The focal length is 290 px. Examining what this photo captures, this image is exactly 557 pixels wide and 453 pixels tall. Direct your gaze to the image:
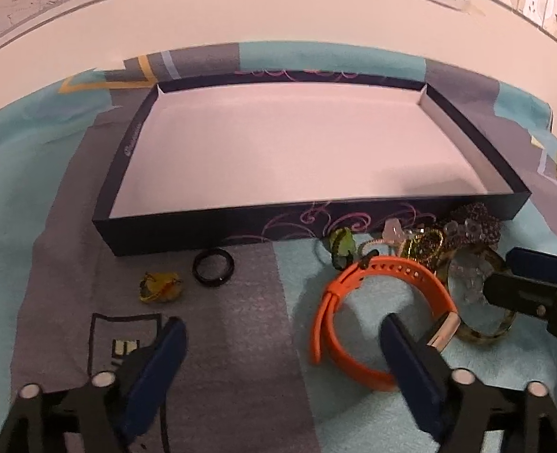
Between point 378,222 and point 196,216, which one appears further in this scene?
point 378,222

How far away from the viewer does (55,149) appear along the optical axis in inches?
9.14

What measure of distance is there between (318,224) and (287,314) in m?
0.050

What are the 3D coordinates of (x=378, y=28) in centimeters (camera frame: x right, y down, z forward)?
(13.0, -26.3, 30.2)

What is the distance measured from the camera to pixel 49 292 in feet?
0.435

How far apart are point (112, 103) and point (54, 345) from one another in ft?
1.012

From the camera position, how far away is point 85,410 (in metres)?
0.049

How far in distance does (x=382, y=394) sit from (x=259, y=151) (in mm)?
180

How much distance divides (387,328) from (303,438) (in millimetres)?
59

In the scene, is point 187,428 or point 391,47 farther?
point 391,47

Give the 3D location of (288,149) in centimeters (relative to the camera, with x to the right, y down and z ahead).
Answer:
(0.8, -5.9, 21.8)

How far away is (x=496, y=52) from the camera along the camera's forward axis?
12.33 inches

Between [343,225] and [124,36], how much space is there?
34.0cm

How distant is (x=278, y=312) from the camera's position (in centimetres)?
13.6

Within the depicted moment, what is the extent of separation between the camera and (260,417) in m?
0.103

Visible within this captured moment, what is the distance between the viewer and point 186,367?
11.6cm

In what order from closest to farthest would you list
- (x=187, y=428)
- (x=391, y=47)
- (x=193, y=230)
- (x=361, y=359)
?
1. (x=187, y=428)
2. (x=361, y=359)
3. (x=193, y=230)
4. (x=391, y=47)

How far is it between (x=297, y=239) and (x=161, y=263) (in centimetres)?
7.8

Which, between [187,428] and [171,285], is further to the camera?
[171,285]

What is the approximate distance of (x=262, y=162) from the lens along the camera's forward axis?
0.207m

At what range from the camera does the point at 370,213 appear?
15.4 centimetres

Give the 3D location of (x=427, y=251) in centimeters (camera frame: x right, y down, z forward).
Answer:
(8.4, 1.3, 14.8)

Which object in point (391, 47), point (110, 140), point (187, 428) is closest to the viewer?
point (187, 428)
